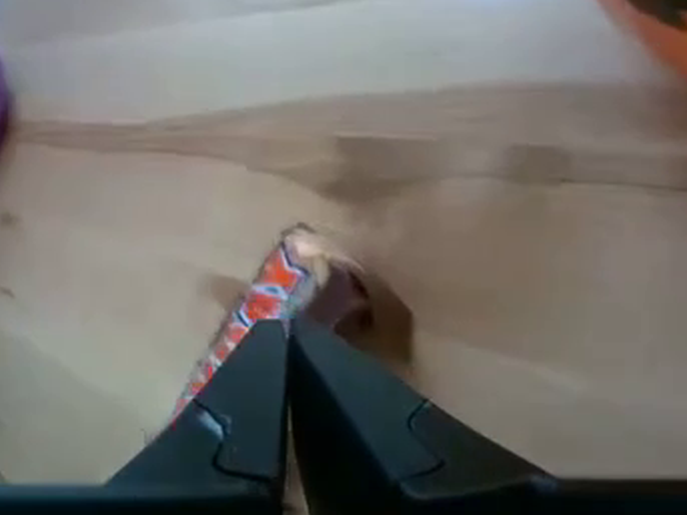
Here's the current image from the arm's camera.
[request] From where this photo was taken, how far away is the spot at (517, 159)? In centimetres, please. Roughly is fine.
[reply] 15
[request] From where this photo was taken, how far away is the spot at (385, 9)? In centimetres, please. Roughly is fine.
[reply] 19
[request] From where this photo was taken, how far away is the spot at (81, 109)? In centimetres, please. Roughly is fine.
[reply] 27
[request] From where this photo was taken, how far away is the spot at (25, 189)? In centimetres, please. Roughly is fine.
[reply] 27
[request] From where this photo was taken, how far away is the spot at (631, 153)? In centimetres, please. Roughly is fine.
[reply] 13
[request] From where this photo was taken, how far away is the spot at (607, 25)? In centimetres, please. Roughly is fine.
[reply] 15
